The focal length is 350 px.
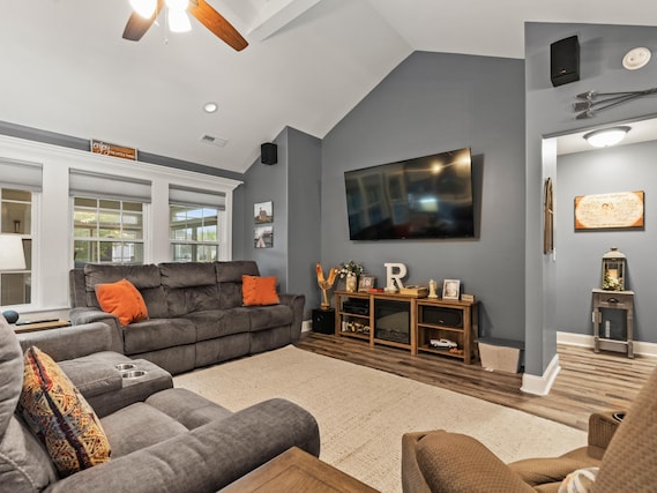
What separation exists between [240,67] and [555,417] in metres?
4.33

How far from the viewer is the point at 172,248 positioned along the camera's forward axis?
4887 millimetres

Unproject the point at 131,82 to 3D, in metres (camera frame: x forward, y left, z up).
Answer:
(3.55, 2.06, 1.71)

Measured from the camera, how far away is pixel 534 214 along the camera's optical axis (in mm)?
3006

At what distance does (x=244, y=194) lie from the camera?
5544mm

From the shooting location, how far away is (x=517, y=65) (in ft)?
12.2

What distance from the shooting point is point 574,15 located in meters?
2.74

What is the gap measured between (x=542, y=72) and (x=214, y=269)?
393cm

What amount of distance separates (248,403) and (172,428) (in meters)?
1.34

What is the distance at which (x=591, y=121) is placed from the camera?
2.74 metres

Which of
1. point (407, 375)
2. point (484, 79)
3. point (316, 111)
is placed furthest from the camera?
point (316, 111)

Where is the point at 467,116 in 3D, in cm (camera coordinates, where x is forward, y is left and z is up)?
(407, -159, 150)

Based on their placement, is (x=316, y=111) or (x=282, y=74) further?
(x=316, y=111)

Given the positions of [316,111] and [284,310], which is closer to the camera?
[284,310]

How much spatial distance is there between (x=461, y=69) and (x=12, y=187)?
4.99 metres

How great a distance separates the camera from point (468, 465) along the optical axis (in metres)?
0.82

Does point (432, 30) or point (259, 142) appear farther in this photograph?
point (259, 142)

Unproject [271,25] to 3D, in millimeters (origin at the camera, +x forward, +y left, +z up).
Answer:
(3319, 547, 2113)

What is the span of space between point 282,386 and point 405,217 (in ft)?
8.26

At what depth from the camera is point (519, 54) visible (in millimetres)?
3638

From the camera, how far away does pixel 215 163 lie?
511 cm

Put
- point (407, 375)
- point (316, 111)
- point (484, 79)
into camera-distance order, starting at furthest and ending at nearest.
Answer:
1. point (316, 111)
2. point (484, 79)
3. point (407, 375)

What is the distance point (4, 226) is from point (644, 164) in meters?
6.83
